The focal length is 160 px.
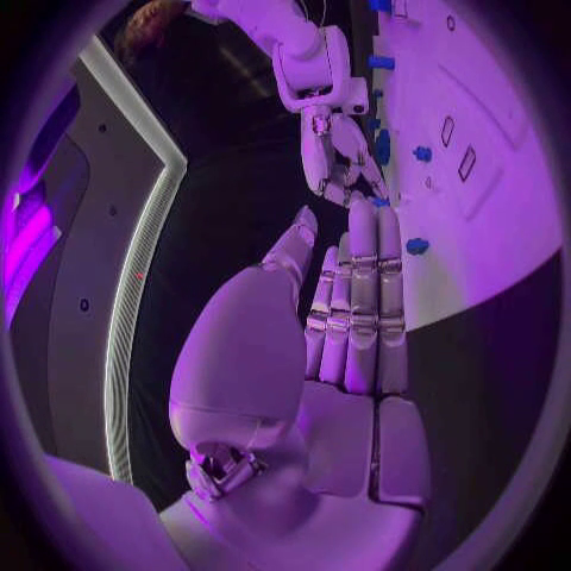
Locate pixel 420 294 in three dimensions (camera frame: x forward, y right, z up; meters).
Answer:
(0.185, 0.189, -0.009)

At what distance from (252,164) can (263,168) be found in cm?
11.3

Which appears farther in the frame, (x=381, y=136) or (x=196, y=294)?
(x=196, y=294)

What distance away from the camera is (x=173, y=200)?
1203 millimetres

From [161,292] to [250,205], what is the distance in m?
0.807

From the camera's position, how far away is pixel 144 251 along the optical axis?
94.7cm

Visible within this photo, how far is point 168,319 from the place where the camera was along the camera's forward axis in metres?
0.870

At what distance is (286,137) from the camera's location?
3.394 feet

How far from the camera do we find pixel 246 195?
958mm

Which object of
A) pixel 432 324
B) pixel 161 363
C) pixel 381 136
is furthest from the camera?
pixel 161 363

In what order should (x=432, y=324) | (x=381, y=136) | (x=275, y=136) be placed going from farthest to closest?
(x=275, y=136) > (x=381, y=136) > (x=432, y=324)

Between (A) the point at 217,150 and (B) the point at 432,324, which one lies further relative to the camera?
(A) the point at 217,150

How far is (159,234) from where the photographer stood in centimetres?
108.0

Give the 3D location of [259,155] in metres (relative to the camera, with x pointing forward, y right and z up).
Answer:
(1.046, -0.211, 0.785)

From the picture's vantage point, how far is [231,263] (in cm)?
84.7

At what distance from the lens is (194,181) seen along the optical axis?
121.2 centimetres

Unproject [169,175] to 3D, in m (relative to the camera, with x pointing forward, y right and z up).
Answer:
(1.153, -1.135, 0.851)

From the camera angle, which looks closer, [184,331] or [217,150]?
[184,331]

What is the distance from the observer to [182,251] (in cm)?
98.6

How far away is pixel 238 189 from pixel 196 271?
51.6cm

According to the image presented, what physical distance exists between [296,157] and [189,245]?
34.15 inches

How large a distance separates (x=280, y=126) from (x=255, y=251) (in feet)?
2.992

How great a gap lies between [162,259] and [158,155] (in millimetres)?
776
